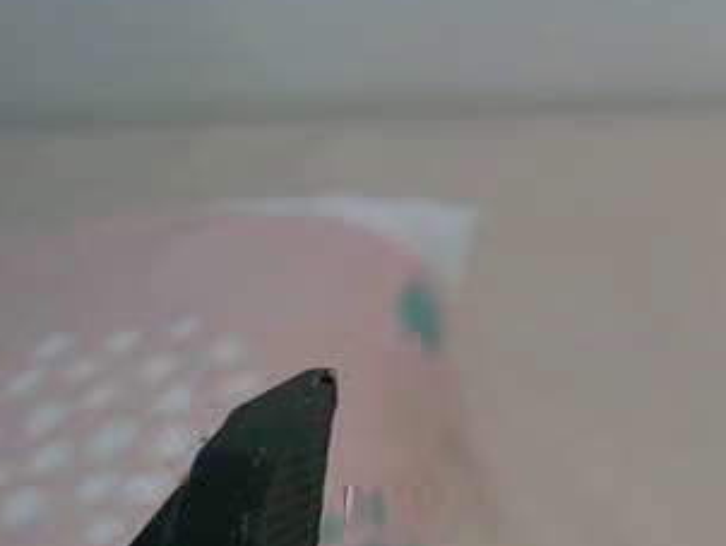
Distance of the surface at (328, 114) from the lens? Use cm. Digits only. 86.3
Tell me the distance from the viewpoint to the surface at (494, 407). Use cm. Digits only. 56.6
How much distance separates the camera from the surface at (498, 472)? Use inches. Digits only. 20.7
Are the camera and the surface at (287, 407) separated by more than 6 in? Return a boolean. false
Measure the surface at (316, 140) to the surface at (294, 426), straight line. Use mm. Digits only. 753
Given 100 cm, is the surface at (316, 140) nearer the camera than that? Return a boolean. true
